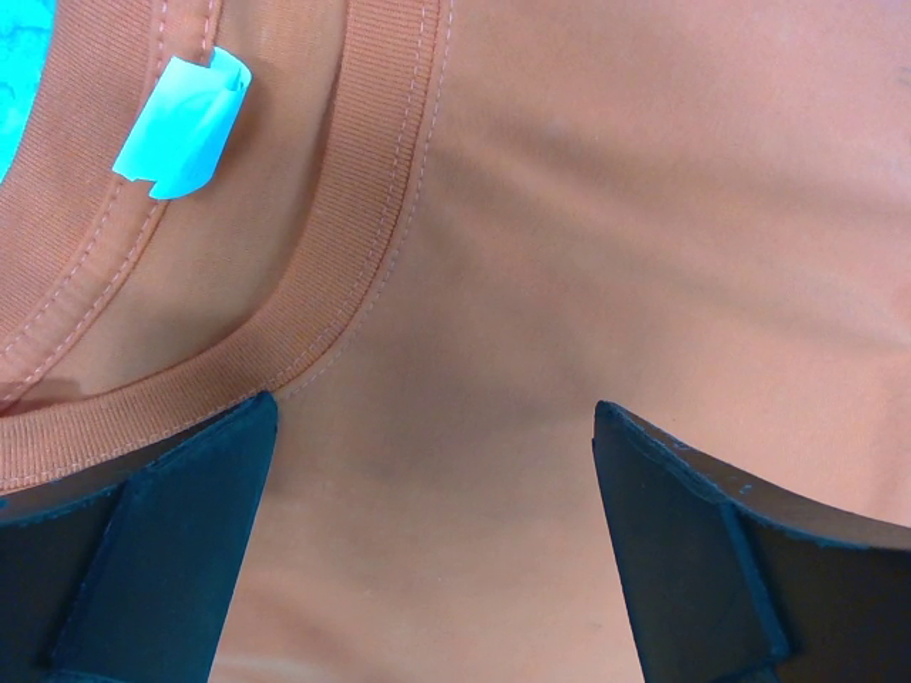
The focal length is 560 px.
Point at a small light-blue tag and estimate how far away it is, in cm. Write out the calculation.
Location: (172, 150)
Edges: (149, 195), (226, 52)
Span in pixels = √((226 − 149)² + (195 − 52)²) = 162 px
Physical span ≈ 3.3 cm
Distance = focal length × physical span ÷ span in pixels = 560 × 3.3 ÷ 162 = 11.4 cm
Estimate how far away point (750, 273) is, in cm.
18.0
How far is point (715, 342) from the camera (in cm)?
18.8
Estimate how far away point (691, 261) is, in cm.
17.2
